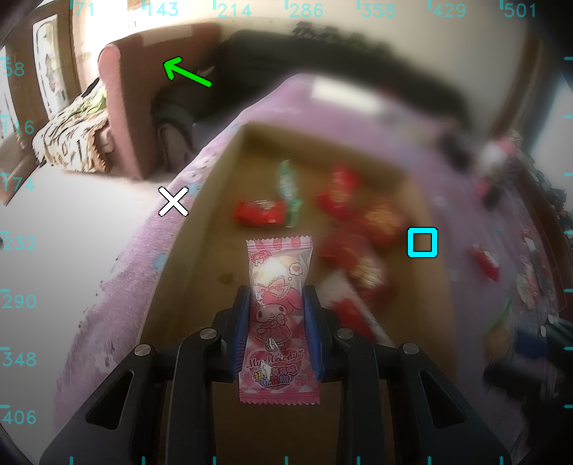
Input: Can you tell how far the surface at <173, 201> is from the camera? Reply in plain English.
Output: Close to 0.189 m.
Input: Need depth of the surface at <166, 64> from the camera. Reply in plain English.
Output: Around 0.828 m.
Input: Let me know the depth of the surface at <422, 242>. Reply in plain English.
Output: 0.186 m from the camera.
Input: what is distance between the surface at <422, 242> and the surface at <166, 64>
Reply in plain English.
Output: Around 1.364 m, point to point.
